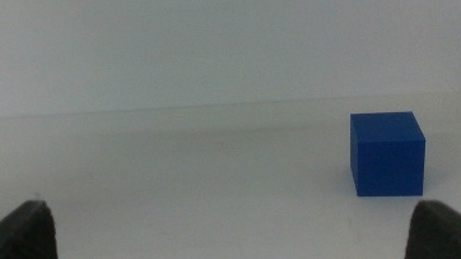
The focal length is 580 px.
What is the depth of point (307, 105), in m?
0.637
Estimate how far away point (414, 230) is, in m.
0.114
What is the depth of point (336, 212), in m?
0.453
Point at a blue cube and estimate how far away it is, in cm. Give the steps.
Position in the image: (386, 153)
Edge pixels: (387, 112), (387, 195)
Apparent size = 195 - 112 = 83 px
Real size: about 6.7 cm
Depth = focal length * real size / apparent size = 580 * 6.7 / 83 = 46.8 cm
